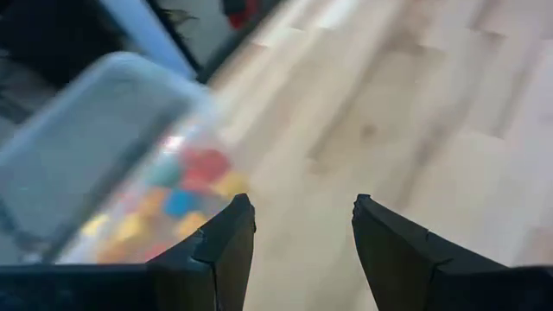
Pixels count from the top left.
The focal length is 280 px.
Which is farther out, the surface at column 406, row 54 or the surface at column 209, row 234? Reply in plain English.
the surface at column 406, row 54
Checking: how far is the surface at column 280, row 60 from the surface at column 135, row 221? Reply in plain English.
Around 0.317 m, point to point.
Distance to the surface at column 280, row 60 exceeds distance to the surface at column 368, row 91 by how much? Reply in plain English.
Roughly 0.081 m farther from the camera.
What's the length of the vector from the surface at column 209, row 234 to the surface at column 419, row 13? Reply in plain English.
Straight line: 0.475 m.
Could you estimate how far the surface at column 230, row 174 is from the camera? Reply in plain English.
Its depth is about 0.333 m.
